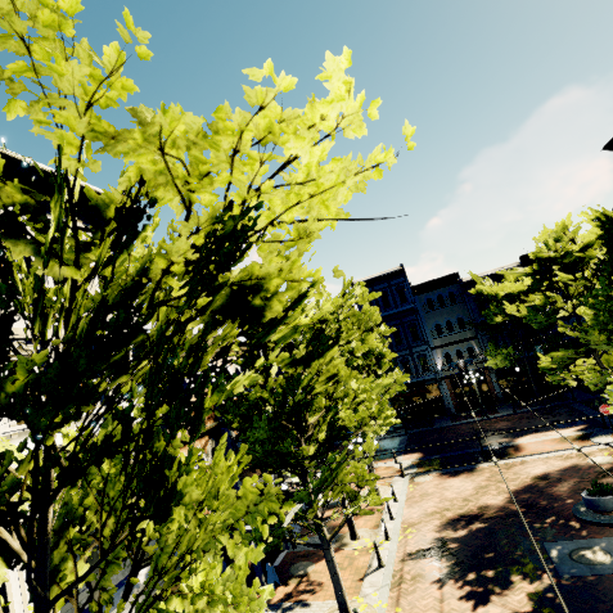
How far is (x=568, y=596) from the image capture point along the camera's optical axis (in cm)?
1155

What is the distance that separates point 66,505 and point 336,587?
957 centimetres

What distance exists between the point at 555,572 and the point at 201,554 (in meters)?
12.5

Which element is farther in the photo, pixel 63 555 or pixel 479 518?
pixel 479 518

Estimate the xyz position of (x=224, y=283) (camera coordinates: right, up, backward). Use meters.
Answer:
(-0.86, 0.24, -4.15)

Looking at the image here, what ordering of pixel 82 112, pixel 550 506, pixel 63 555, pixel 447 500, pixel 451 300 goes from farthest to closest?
pixel 451 300
pixel 447 500
pixel 550 506
pixel 63 555
pixel 82 112

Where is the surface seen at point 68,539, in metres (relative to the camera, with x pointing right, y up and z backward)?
(-3.29, -3.21, -5.31)

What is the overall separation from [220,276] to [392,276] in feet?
125

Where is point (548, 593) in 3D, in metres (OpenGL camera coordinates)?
(6.55, -7.87, -11.88)

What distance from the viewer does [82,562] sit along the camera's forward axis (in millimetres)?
5110

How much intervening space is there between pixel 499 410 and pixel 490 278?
11.4 m

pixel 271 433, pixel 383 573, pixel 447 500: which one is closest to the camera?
pixel 271 433

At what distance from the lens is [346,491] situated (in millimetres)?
13146

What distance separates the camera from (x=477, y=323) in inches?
1430

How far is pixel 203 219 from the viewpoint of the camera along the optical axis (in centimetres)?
365

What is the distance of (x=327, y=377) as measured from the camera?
13.0m

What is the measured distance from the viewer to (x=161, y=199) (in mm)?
3371

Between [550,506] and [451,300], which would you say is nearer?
[550,506]

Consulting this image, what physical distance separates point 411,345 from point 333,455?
3020 centimetres

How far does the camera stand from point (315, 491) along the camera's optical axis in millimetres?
11656

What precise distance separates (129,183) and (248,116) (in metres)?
1.08

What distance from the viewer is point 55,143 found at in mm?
2773

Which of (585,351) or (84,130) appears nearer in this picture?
(84,130)
